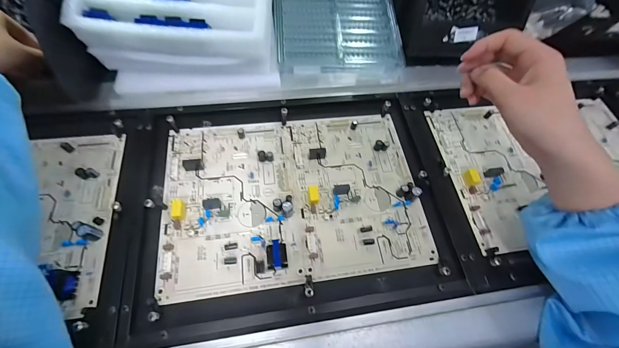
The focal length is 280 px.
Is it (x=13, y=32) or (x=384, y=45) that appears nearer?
(x=13, y=32)

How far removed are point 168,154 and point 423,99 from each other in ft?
1.11

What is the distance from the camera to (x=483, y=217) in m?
0.32

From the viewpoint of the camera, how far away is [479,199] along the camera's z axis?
0.33 metres

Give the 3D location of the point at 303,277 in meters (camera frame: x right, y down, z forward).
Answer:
(-0.006, 0.105, 0.280)

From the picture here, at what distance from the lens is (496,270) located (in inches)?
11.36

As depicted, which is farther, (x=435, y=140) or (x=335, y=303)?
(x=435, y=140)

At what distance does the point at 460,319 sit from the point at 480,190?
155mm

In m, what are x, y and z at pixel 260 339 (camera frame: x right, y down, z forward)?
(-0.045, 0.150, 0.253)

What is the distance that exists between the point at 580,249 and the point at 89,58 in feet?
1.73

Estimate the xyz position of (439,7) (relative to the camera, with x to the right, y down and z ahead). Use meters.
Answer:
(0.207, -0.265, 0.442)

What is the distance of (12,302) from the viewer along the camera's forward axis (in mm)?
189

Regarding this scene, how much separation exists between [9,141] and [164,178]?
0.12m

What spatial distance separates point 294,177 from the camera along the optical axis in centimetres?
33.2

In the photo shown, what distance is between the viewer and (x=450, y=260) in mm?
294

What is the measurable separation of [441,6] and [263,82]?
1.033 ft

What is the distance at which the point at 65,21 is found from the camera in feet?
0.94

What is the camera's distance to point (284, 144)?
1.152ft

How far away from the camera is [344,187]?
0.32m

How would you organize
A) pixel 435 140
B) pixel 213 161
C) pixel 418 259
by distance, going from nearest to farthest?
pixel 418 259 → pixel 213 161 → pixel 435 140

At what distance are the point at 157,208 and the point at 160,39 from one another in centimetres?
18.2

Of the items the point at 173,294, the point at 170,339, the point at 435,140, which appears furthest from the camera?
the point at 435,140
